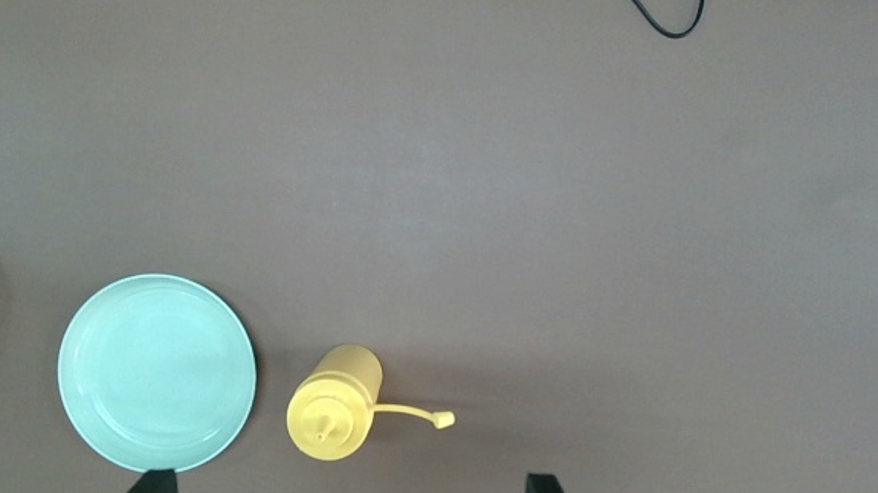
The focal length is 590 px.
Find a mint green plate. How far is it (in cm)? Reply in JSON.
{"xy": [156, 354], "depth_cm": 59.5}
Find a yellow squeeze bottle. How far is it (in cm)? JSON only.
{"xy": [333, 408], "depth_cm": 42.6}
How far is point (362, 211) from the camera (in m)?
0.59
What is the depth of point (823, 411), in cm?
58.3
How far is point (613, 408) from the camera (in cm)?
58.8
